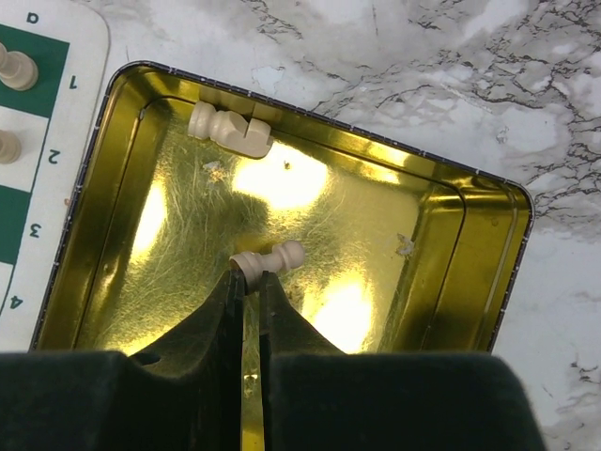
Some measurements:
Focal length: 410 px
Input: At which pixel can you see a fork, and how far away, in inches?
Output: I'd need a view that shows the fork, and this one doesn't.
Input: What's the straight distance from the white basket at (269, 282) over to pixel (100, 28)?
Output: I'd need a view that shows the white basket, and this one doesn't.
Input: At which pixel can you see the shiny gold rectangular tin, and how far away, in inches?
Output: (431, 283), 8.4 inches
